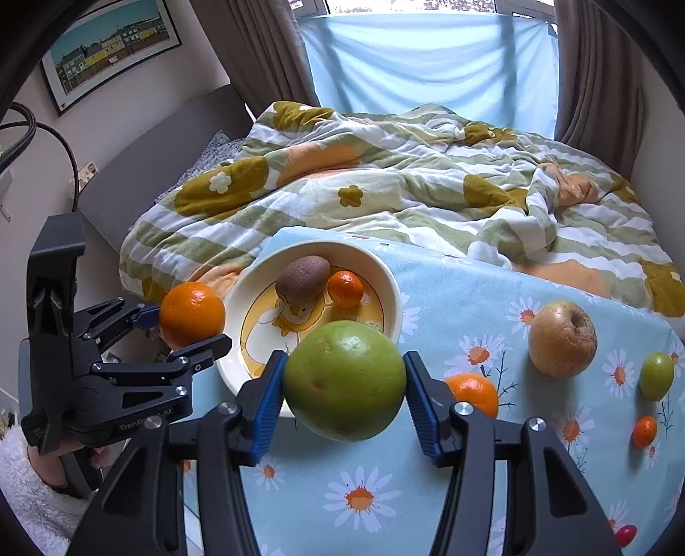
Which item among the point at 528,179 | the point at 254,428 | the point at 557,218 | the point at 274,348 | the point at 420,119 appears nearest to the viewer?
the point at 254,428

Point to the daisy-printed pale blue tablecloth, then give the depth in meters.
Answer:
(385, 491), 0.173 meters

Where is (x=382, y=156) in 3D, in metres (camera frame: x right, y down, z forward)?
(0.128, -0.437, 0.758)

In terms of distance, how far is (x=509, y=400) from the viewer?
0.625 feet

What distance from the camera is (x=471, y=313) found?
0.251m

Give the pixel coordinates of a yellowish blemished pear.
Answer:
(561, 338)

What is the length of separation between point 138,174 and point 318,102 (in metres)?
0.983

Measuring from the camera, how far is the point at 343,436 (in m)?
0.091

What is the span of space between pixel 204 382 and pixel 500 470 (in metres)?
0.325

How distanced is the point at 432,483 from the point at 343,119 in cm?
98.9

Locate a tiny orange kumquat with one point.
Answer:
[644,431]

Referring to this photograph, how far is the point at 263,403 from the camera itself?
0.078 meters

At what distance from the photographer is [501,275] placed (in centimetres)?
26.8

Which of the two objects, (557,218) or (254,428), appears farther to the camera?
(557,218)

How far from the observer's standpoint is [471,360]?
0.223m

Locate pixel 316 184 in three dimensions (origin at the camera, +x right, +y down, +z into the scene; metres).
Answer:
(-0.074, -0.299, 0.688)

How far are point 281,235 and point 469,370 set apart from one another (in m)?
0.318

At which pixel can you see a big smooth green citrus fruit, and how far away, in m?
[343,380], 0.085 m

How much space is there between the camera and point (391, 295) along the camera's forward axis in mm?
248

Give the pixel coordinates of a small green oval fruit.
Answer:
[656,377]

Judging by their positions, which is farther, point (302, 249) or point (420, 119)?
point (420, 119)

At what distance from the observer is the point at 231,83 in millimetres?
1056
